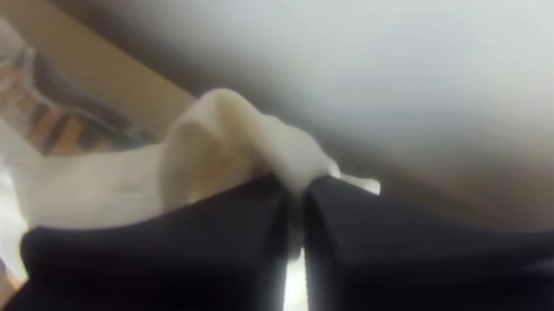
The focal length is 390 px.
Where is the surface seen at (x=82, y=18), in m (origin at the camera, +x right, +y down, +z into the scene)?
(-0.349, -0.225, 0.594)

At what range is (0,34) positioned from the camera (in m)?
0.357

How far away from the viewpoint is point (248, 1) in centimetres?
41.3

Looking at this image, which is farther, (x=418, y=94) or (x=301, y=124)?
(x=301, y=124)

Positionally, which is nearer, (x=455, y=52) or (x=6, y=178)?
(x=6, y=178)

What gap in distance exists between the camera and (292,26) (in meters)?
0.409

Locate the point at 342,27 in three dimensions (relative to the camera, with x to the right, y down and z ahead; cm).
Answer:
(6.8, -13.1, 38.0)

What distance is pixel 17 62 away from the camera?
34.5 cm

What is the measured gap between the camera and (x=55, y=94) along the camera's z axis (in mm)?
335

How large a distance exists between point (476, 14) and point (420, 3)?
55 millimetres

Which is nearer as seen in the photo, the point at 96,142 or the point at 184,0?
the point at 96,142

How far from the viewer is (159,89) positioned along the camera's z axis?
0.378 m

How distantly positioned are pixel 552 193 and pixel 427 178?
164mm

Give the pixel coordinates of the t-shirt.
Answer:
[85, 185]

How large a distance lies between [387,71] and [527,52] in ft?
0.490

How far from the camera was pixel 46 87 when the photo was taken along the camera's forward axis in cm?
33.7

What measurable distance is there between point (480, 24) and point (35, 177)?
1.321ft

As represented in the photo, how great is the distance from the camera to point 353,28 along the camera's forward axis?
376mm
